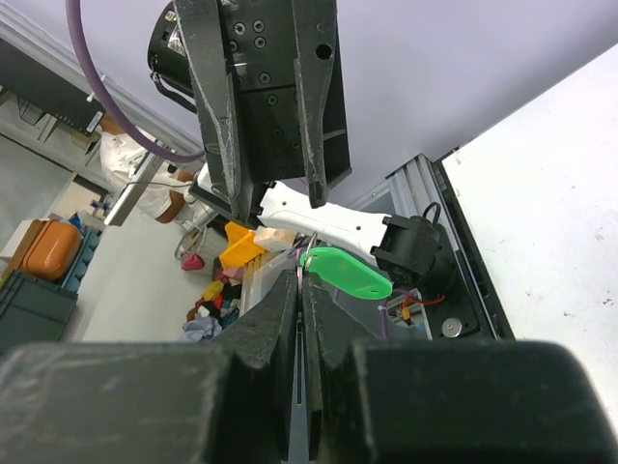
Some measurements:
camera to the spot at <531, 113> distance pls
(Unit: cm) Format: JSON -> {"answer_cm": 63.1}
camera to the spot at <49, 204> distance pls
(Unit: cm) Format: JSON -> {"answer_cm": 273.5}
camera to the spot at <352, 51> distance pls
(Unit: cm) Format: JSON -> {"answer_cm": 61.7}
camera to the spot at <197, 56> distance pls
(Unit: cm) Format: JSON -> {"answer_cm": 17.7}
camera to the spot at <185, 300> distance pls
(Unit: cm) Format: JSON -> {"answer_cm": 275.2}
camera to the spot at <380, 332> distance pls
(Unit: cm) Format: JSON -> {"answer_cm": 64.0}
